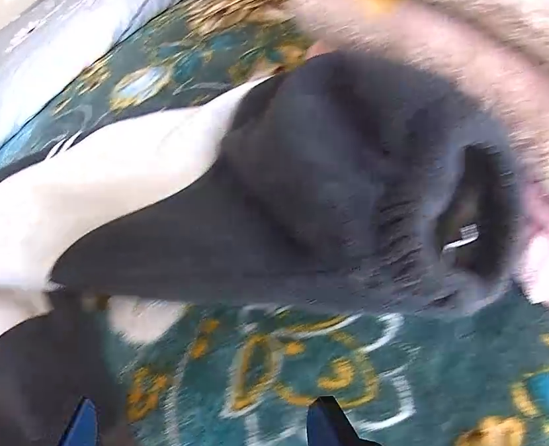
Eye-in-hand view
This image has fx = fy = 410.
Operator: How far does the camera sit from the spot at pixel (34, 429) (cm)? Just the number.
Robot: 16.6
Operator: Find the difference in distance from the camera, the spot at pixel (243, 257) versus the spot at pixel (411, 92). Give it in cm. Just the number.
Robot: 5.6
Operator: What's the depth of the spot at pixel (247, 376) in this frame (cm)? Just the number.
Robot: 17.1
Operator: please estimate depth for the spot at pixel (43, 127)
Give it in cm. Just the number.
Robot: 43.2
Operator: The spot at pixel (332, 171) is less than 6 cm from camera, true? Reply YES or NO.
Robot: NO
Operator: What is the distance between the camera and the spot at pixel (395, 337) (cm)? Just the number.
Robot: 16.2
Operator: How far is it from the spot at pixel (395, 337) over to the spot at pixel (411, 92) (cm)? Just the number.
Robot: 9.7
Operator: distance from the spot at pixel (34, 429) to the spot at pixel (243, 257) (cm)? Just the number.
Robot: 14.5
